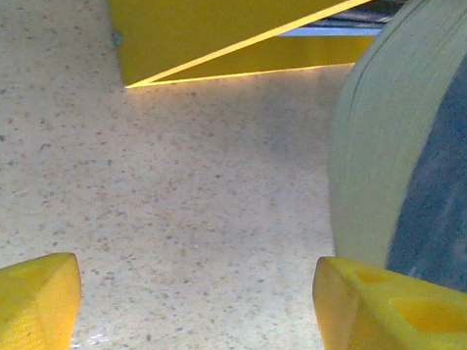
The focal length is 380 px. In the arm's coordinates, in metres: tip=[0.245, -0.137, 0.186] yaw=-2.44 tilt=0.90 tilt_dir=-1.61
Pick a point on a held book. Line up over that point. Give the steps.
Held book: at (425, 155)
Spot straight below the gripper: (8, 224)
Offset right in the image ≈ 0.083 m
Offset up in the image ≈ 0.033 m
Image right, in the arm's axes = (cos(yaw), sin(yaw)) = (cos(-2.44), sin(-2.44)) = (-0.764, -0.645)
Image up, in the arm's axes = (-sin(yaw), cos(yaw)) = (0.645, -0.764)
Move = offset right · image right + offset up · image up = 0.083 · (-0.764, -0.645) + 0.033 · (0.645, -0.764) = (-0.042, -0.079) m
New position = tip + move = (0.245, -0.137) + (-0.042, -0.079) = (0.203, -0.216) m
Length of the move = √((-0.042)² + (-0.079)²) = 0.089 m
Lined up already (within 0.02 m)? 0.089 ≥ 0.02, so no
